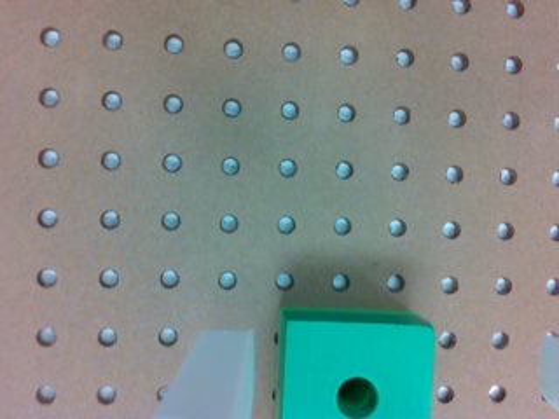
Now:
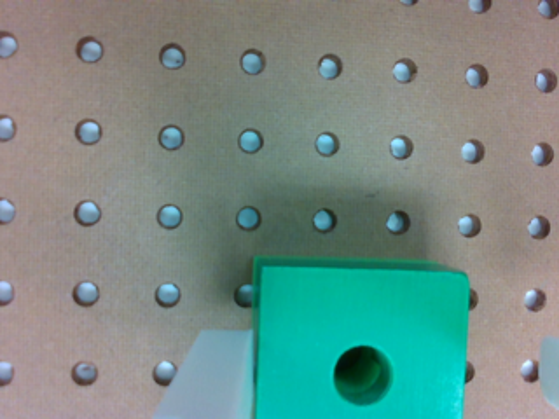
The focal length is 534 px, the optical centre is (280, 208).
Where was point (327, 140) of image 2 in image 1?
[342, 222]
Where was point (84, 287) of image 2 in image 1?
[167, 332]
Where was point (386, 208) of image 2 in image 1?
[387, 273]
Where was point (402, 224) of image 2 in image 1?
[399, 283]
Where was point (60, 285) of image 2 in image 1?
[150, 331]
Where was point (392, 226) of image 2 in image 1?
[391, 284]
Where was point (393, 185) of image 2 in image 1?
[392, 256]
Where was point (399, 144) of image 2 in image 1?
[396, 224]
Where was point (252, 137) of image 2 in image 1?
[287, 221]
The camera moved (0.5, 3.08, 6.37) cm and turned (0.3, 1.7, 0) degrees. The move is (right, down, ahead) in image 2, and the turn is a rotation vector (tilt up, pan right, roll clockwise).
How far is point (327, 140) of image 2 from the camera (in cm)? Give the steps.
Match in image 1: (342, 222)
Lens distortion: small
With the camera's turn undone = (342, 222) rotated by (-0.3, -1.7, 0) degrees = (326, 225)
Parallax in y = 225 - 140 = 85 px
Pixels from centre = 225 - 208 = 17 px
Depth = (focal length * move down - pixels from centre * move ahead) / parallax = (534 * 3.08 - 17 * 6.37) / 85 = (1644.72 - 108.29) / 85 = 1536.43 / 85 = 18.1 cm
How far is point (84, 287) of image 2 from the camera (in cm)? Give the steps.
Match in image 1: (167, 332)
Lens distortion: small
With the camera's turn undone = (167, 332) rotated by (-0.3, -1.7, 0) degrees = (150, 336)
Parallax in x = 150 - 84 = 66 px
Pixels from centre = 150 - 280 = -130 px
Depth = (focal length * move right - pixels from centre * move ahead) / parallax = (534 * 0.5 - (-130) * 6.37) / 66 = (267 - (-828.1)) / 66 = 1095.1 / 66 = 16.6 cm
